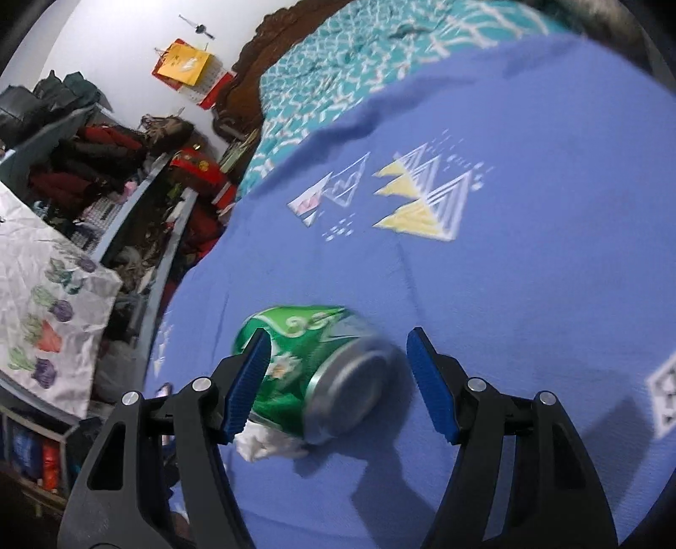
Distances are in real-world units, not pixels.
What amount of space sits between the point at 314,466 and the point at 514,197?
0.233 m

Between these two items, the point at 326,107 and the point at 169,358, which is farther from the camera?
the point at 326,107

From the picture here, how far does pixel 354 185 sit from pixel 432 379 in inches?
9.86

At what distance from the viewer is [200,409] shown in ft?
0.199

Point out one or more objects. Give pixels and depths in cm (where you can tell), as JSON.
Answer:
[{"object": "printed white bag", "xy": [42, 304]}, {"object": "can", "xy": [321, 368], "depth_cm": 11.7}, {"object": "tissue", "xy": [262, 448], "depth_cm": 13.2}]

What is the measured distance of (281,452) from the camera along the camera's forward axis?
13.6cm

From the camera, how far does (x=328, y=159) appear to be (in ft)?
1.246

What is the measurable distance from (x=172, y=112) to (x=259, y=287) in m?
2.192

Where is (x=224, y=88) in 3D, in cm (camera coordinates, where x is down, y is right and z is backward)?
(-142.2, -88.7, -151.2)

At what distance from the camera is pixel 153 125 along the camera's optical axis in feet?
4.550

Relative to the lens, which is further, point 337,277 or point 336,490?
point 337,277

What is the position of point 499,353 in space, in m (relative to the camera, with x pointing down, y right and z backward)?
(0.043, 0.084, -0.111)

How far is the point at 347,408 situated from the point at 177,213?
1.779 meters

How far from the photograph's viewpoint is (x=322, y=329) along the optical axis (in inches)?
5.29

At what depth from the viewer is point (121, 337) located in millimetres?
782

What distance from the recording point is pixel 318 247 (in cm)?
27.1

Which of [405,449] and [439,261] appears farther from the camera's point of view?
[439,261]

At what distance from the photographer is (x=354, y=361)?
121mm
